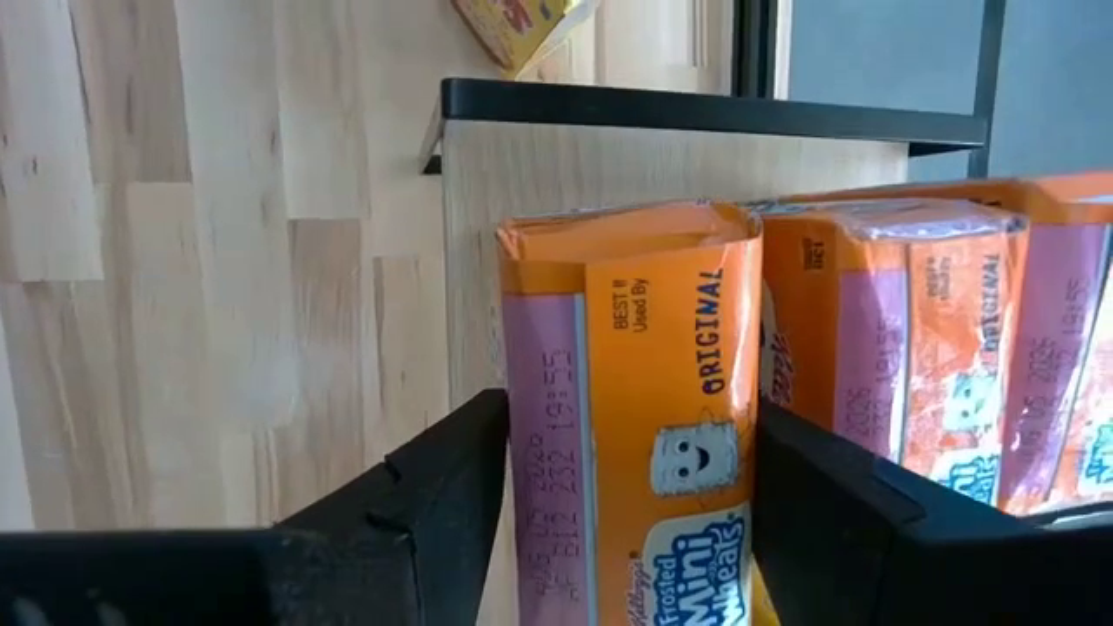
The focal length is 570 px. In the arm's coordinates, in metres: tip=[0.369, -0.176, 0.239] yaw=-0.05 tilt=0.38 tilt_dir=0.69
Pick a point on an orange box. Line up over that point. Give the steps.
Orange box: at (635, 399)
Where the gripper would land: (621, 409)
Error right in the picture ≈ -0.007 m (measured in the arm's xy plane; from this camera angle, the point appears right of the landing spot)
Error up in the picture ≈ 0.009 m
Picture right, in the arm's axes = (cos(yaw), sin(yaw)) = (cos(-0.05), sin(-0.05)) = (0.999, -0.050)
Picture up, in the arm's axes = (-sin(yaw), cos(yaw)) = (0.050, 0.999)
Move = error right * picture right + error up * picture up = -0.007 * (0.999, -0.050) + 0.009 * (0.050, 0.999) = (-0.007, 0.009) m
New position = tip + move = (0.369, -0.176) + (-0.007, 0.009) = (0.362, -0.167) m
Distance to move = sqrt((-0.007)^2 + 0.009^2) = 0.011 m
Lined up before the move (within 0.02 m)? 0.011 < 0.02, so yes
